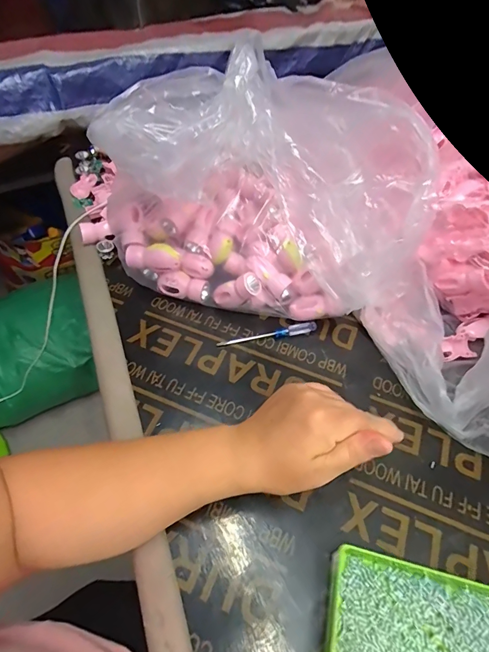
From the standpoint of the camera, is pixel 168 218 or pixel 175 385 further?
pixel 168 218

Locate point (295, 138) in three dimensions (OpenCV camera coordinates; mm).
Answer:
(56, -206, 408)

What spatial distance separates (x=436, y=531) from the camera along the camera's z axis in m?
0.358

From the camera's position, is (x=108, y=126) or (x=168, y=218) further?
(x=168, y=218)

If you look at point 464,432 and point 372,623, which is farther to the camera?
point 464,432

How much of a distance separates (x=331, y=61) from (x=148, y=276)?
0.692m

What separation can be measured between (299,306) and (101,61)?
1.912 feet

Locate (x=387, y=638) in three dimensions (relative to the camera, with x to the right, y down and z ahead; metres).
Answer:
(0.114, 0.249, 0.301)

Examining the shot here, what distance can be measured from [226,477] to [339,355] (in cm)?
22.3

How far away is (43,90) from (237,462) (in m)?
0.678

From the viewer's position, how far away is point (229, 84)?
332 millimetres

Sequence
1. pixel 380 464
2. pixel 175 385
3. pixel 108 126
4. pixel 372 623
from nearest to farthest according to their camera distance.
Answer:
pixel 372 623
pixel 108 126
pixel 380 464
pixel 175 385

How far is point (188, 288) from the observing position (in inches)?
19.11

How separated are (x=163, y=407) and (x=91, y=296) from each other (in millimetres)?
196

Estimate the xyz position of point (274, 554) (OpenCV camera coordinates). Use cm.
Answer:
(2.7, 20.9, 34.5)

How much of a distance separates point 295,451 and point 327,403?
46mm

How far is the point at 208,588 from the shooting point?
0.329 m

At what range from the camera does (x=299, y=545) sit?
1.148 feet

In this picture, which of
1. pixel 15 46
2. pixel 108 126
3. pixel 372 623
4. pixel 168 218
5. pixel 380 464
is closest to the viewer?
pixel 372 623

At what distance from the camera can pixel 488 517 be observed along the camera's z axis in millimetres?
367

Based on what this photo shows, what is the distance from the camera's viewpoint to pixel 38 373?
37.89 inches

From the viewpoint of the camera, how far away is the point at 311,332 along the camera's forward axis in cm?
48.0

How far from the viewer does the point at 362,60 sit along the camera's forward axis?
0.686 metres
